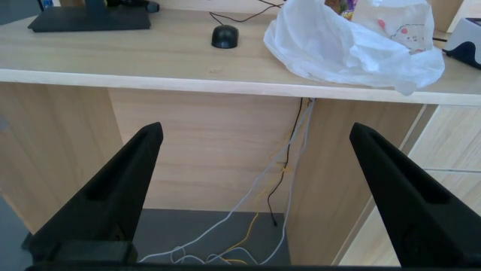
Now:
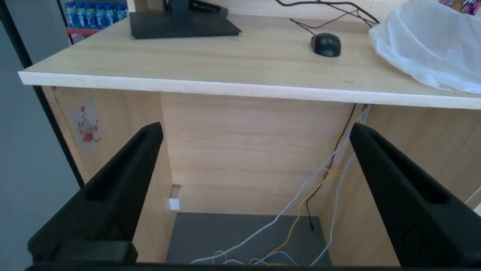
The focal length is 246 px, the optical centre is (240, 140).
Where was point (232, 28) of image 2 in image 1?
[144, 22]
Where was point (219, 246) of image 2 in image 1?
[179, 240]
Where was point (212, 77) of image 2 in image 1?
[67, 68]
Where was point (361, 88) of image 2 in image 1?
[215, 77]
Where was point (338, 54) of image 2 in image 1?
[234, 46]
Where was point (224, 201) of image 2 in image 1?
[186, 196]
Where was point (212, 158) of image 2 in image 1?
[167, 153]
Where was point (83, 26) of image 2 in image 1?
hidden
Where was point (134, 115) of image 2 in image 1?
[64, 108]
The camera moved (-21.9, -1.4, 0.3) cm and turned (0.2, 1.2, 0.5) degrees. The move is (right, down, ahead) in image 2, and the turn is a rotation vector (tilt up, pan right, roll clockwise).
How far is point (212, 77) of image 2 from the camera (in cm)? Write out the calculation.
In image 1: (67, 68)
Lens distortion: small
Without the rotation = (67, 68) rotated by (-0.2, -1.2, -0.5) degrees = (59, 69)
Shift in x = 59 - 212 = -153 px
Pixels from centre = 59 - 240 = -181 px
Depth = (focal length * move right - pixels from centre * move ahead) / shift = (246 * (-21.9) - (-181) * 0.3) / (-153) = (-5387.4 - (-54.3)) / (-153) = -5333.1 / (-153) = 34.9 cm
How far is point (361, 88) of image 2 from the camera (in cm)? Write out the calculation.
In image 1: (215, 77)
Lens distortion: small
Without the rotation = (215, 77) rotated by (-0.2, -1.2, -0.5) degrees = (209, 78)
Shift in x = 209 - 361 = -152 px
Pixels from centre = 209 - 240 = -31 px
Depth = (focal length * move right - pixels from centre * move ahead) / shift = (246 * (-21.9) - (-31) * 0.3) / (-152) = (-5387.4 - (-9.3)) / (-152) = -5378.1 / (-152) = 35.4 cm
